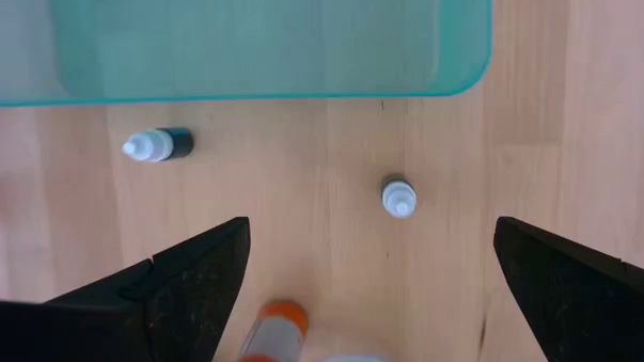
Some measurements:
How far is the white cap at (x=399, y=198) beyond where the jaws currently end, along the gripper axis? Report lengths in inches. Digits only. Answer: 2.6
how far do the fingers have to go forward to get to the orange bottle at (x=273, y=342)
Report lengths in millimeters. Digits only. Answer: 49
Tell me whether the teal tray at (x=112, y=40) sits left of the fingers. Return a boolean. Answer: true
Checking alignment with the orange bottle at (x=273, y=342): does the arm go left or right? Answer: left
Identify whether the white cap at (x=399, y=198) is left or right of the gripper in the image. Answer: right
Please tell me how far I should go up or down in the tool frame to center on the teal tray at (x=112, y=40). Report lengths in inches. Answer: up: 2.4
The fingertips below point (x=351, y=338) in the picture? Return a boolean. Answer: false
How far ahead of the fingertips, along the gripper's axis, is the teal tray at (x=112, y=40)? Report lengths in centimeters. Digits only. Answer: 13.0
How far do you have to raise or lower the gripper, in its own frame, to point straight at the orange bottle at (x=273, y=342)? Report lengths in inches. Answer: down: 3.8
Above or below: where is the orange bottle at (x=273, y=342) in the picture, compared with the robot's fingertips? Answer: below
